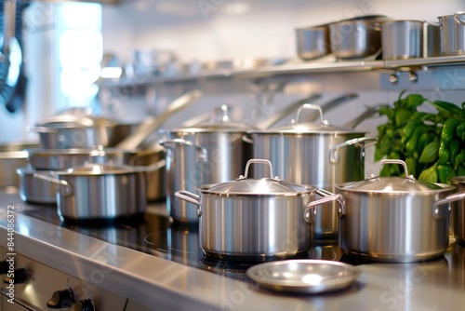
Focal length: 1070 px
The black glass stovetop at (173, 241) and the pot lid at (258, 185): distance in metres?
=> 0.32
The surface at (300, 232) and the metal bowl at (303, 276): distance in metres?
=> 0.18
The surface at (324, 12) and the pot rim at (254, 195): distance in metres?
=> 0.87
The surface at (272, 92) and the surface at (259, 258): distance in metres?
=> 0.98
How far into the scene is the metal bowl, counting from the camera in metres?
=> 1.72
Camera-to-surface at (259, 258) range in metres?
=> 1.87
